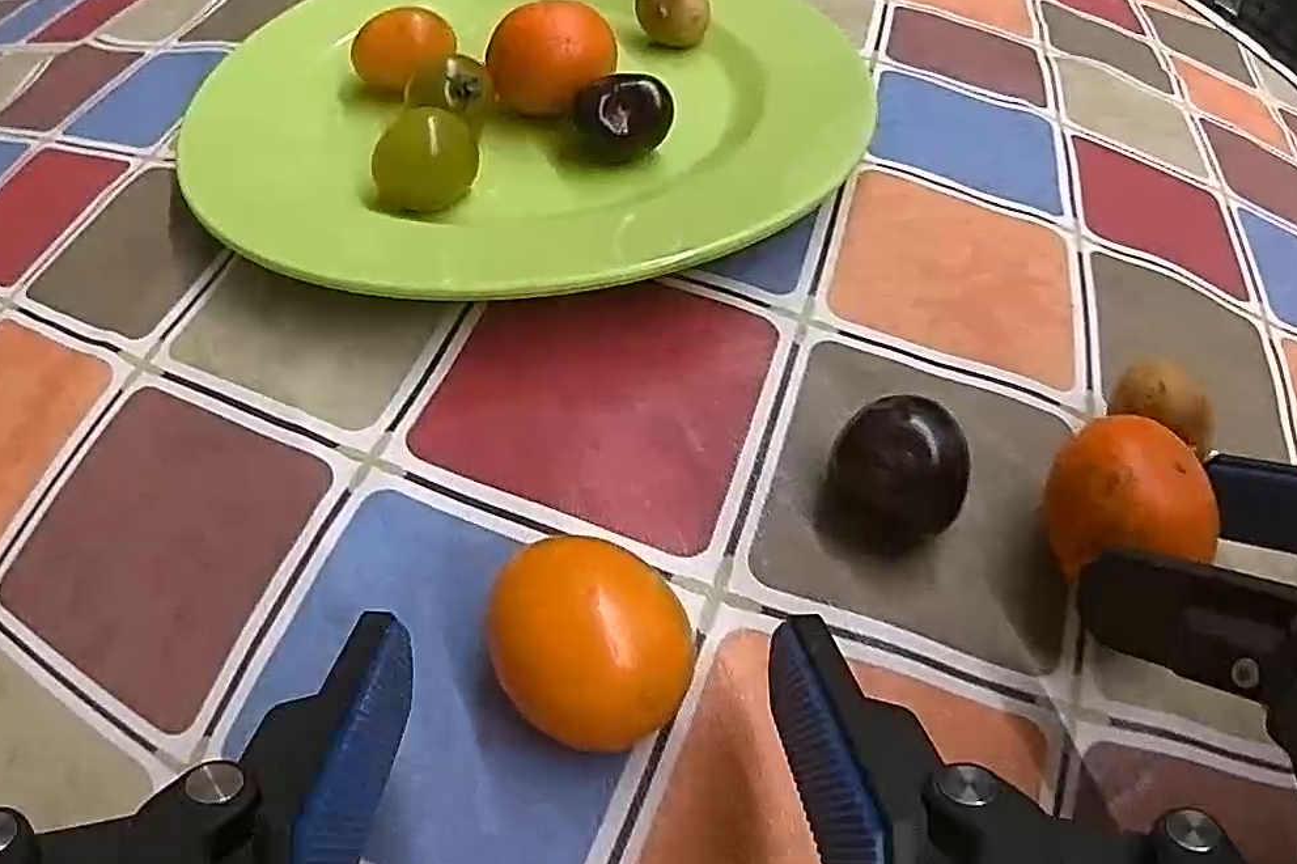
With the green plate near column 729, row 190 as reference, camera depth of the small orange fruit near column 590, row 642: closer.
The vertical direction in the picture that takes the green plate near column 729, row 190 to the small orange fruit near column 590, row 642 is down.
